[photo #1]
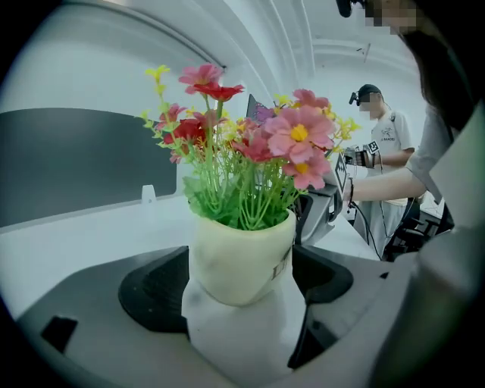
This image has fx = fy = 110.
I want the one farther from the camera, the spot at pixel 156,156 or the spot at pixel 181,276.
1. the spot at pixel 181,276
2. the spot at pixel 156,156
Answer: 2. the spot at pixel 156,156
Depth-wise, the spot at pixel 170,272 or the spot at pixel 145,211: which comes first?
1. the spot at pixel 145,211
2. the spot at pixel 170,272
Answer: 2. the spot at pixel 170,272
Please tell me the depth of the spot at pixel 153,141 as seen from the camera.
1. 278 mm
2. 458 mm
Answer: 1. 278 mm
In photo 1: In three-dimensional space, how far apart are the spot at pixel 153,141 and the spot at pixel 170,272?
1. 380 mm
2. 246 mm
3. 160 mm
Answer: 1. 380 mm
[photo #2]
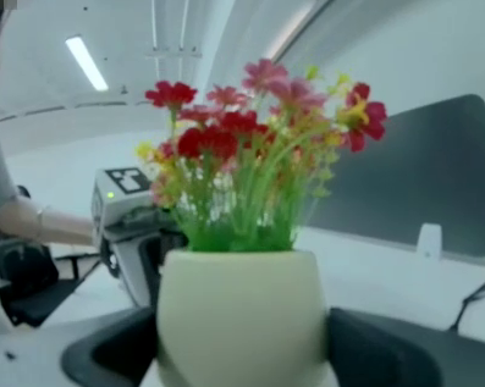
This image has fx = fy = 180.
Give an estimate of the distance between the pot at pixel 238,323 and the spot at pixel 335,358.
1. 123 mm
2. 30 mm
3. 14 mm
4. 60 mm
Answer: 4. 60 mm
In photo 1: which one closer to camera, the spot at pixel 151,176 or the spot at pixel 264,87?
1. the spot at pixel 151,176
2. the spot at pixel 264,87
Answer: 1. the spot at pixel 151,176
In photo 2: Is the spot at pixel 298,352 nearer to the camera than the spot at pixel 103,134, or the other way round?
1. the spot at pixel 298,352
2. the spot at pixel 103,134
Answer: 1. the spot at pixel 298,352
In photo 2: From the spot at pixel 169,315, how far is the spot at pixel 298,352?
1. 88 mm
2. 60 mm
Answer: 2. 60 mm
